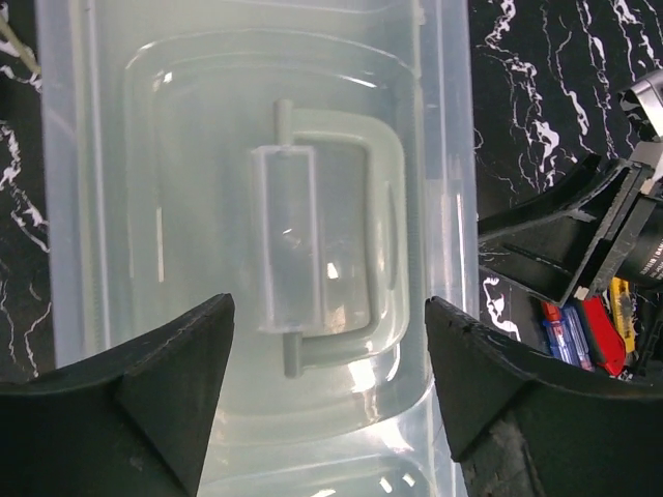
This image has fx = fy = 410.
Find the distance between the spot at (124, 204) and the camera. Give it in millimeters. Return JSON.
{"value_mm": 180}
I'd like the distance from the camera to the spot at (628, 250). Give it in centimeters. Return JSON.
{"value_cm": 25.6}
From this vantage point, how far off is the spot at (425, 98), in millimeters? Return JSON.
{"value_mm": 191}
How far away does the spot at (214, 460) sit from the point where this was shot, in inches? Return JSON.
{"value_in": 7.4}
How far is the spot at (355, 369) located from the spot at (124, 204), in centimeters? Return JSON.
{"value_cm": 13.3}
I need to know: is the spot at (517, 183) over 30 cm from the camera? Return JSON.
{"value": true}
